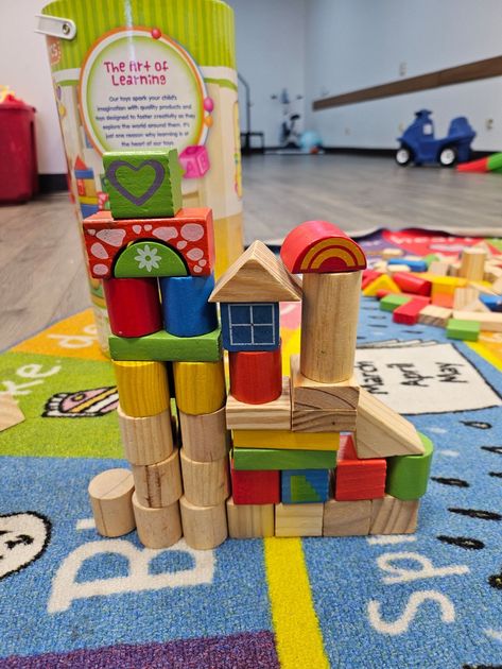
Input: what length is the yellow block at (286, 440)
Output: ~6.2 cm
Input: teleop here, will the triangular roof block at (257, 279) fit between the pads at 10 cm open?
Output: yes
Input: Check whether the width of the natural wood cylinder block at (329, 325) is under 6.6 cm.
Output: yes
